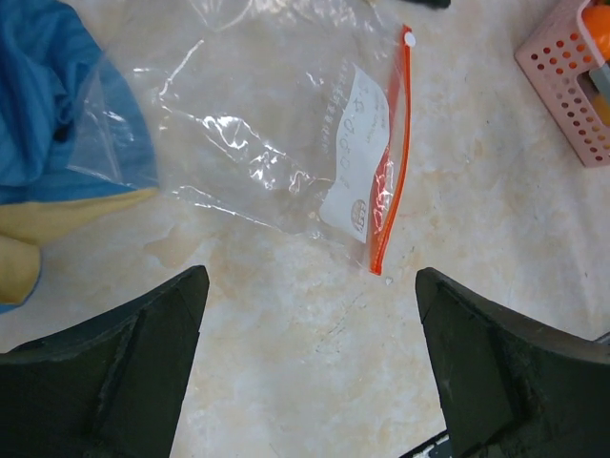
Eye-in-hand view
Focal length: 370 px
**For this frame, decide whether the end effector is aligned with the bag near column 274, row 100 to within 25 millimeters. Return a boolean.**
False

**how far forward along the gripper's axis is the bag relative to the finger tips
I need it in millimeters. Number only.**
218

